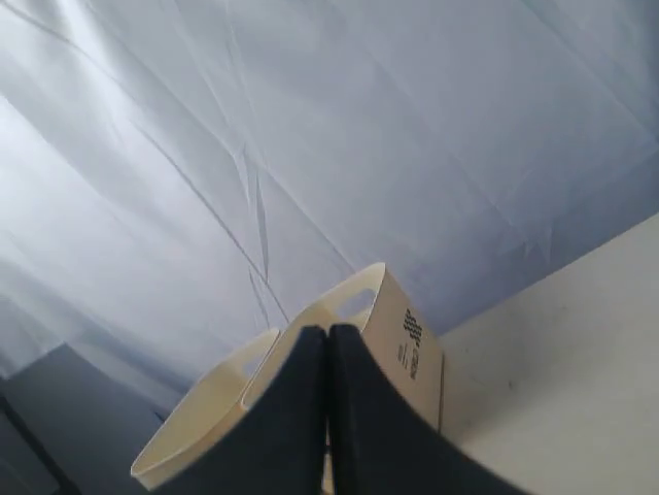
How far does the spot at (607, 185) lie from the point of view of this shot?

The camera is 0.745 m from the spot at (607, 185).

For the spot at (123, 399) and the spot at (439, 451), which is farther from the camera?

The spot at (123, 399), it's more distant.

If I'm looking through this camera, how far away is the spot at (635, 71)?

0.687 m or so.

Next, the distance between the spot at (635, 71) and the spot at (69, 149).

Just about 0.886 m.

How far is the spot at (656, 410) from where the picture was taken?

Looks like 0.391 m.

